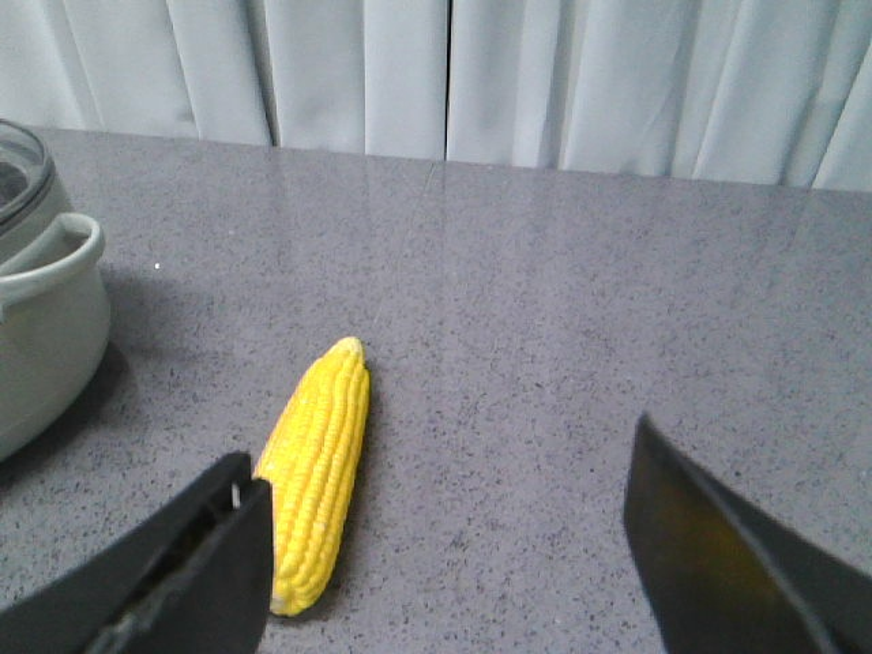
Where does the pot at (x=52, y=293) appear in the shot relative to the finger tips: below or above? Above
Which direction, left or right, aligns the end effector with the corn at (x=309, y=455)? Left
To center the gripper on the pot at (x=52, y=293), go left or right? Left
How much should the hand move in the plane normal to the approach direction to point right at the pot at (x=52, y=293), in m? Left by 0.205 meters, down by 0.046 meters
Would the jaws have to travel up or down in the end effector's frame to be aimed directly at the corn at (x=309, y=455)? Down
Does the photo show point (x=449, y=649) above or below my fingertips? Below
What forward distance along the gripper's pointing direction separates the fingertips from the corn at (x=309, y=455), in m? 0.187 meters
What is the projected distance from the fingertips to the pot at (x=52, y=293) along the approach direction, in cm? 23.9 centimeters
